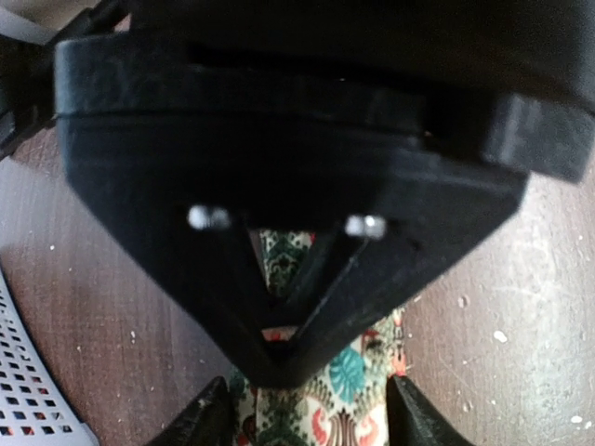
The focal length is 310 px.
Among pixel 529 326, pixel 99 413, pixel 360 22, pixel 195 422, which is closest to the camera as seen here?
pixel 360 22

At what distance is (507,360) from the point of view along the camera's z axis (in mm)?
86

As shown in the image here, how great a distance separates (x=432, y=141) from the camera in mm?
31

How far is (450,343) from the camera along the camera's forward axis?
94mm

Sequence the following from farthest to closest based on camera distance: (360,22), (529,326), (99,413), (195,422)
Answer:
(99,413) → (529,326) → (195,422) → (360,22)

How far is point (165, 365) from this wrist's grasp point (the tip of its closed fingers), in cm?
7.5

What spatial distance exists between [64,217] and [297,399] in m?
0.20

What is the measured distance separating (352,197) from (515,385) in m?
0.10

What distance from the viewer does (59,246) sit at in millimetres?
172

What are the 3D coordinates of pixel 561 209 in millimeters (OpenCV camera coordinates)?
(94, -8, 89)

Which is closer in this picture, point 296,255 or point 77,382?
point 296,255

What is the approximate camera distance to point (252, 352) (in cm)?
6.7

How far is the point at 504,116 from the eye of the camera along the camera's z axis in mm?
24

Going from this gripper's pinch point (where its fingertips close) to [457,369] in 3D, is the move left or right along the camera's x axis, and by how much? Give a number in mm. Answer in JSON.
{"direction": "right", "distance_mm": 51}

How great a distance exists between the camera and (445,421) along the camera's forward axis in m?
0.06

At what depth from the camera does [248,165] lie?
3.2cm

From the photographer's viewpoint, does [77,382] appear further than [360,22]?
Yes

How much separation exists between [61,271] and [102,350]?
7.0 cm

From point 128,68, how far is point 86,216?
18.8 cm

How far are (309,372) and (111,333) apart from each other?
127 millimetres

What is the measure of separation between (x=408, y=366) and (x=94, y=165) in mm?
105

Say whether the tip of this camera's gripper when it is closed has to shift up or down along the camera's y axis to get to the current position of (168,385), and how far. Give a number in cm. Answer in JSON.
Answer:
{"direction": "down", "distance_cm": 1.9}

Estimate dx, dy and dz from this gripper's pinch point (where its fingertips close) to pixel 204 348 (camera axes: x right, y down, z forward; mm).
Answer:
(-44, -3, 28)

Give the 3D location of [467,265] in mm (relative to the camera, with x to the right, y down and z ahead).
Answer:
(55, 11, 98)

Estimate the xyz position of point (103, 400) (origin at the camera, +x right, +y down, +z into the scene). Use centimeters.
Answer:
(-11.7, 9.7, 13.6)

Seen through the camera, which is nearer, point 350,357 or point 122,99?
point 122,99

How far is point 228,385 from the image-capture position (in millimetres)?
91
